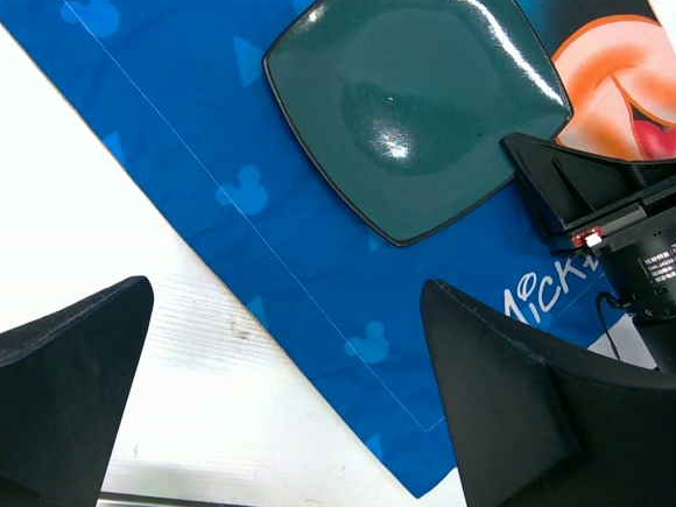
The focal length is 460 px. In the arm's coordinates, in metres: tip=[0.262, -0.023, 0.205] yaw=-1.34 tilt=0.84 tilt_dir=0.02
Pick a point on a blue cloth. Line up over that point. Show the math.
Blue cloth: pixel (150, 37)
Going straight down, the gripper lands at: (237, 239)
Offset right in the picture ≈ -0.059 m
Offset up in the picture ≈ 0.139 m
Picture right, in the arm's axes = (cos(yaw), sin(yaw)) = (cos(-1.34), sin(-1.34)) = (0.229, -0.973)
Picture up, in the arm's axes = (-sin(yaw), cos(yaw)) = (0.973, 0.229)
Move = offset right · picture right + offset up · picture up = -0.059 · (0.229, -0.973) + 0.139 · (0.973, 0.229) = (0.122, 0.089) m
New position = tip + move = (0.262, -0.023) + (0.122, 0.089) = (0.384, 0.066) m
Distance to move = √(0.122² + 0.089²) = 0.151 m
Lined up before the move (within 0.02 m)? 0.151 ≥ 0.02, so no
